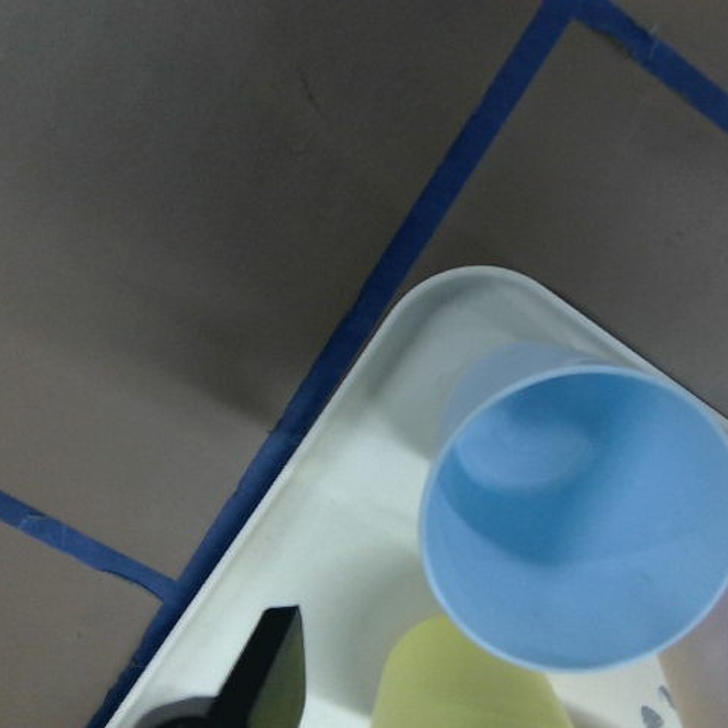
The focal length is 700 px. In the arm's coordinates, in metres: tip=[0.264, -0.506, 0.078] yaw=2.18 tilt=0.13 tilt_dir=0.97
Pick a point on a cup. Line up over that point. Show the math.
Cup: pixel (584, 504)
Spot straight below the gripper: (486, 492)
Offset right in the image ~ 0.031 m
Offset up in the image ~ -0.002 m
Image right, in the arm's axes = (cos(yaw), sin(yaw)) = (cos(2.18), sin(2.18)) = (-0.572, 0.820)
Image up, in the arm's axes = (-sin(yaw), cos(yaw)) = (-0.820, -0.572)
Move = offset right * image right + offset up * image up = 0.031 * (-0.572, 0.820) + (-0.002) * (-0.820, -0.572) = (-0.016, 0.027) m
New position = tip + move = (0.264, -0.506) + (-0.016, 0.027) = (0.248, -0.479) m
Distance to move = sqrt((-0.016)**2 + 0.027**2) = 0.031 m
Lined up before the move (within 0.02 m)? 0.031 >= 0.02, so no
